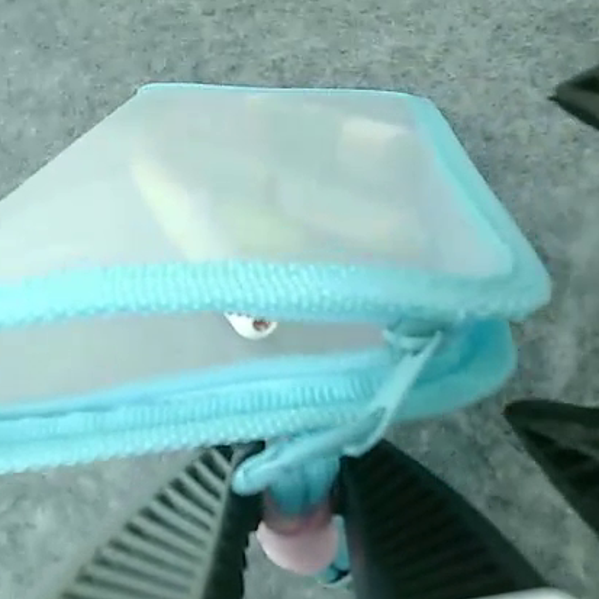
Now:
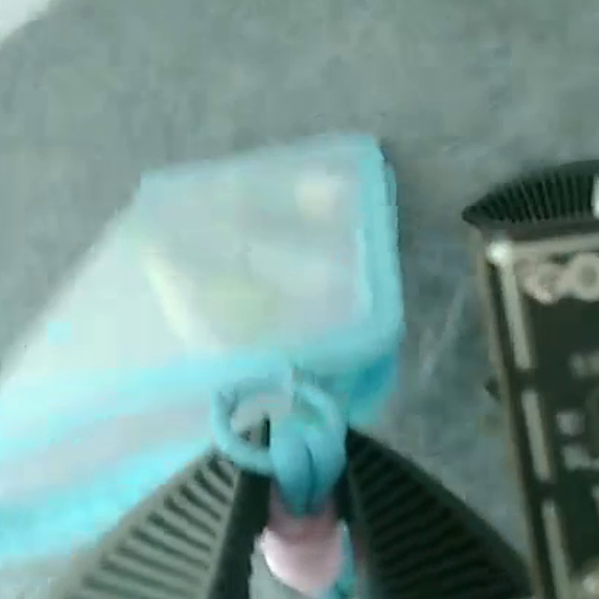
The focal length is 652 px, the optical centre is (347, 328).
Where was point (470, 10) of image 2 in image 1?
[576, 18]
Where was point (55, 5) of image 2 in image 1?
out of view
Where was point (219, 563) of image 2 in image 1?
on the gripper
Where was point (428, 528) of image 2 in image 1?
on the gripper
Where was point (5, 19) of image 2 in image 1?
out of view
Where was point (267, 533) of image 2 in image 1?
on the gripper
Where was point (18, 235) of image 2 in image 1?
out of view
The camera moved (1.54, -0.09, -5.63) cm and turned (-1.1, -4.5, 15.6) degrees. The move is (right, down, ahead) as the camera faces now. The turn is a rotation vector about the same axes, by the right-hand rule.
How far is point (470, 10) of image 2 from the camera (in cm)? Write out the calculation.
Match in image 1: (576, 18)
Lens distortion: small
Corrected for the turn = (576, 18) rotated by (1.1, 4.5, -15.6) degrees = (539, -65)
Shift in y = -65 - 10 = -75 px
Pixels from centre = -65 - 328 = -393 px
Depth = (focal length * move down - pixels from centre * move ahead) / shift = (652 * (-0.09) - (-393) * (-5.63)) / (-75) = (-58.68 - 2212.59) / (-75) = -2271.27 / (-75) = 30.3 cm
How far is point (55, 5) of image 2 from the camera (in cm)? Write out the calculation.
Match in image 1: out of view, so can't triangulate
Depth by eye ~ 37.5 cm
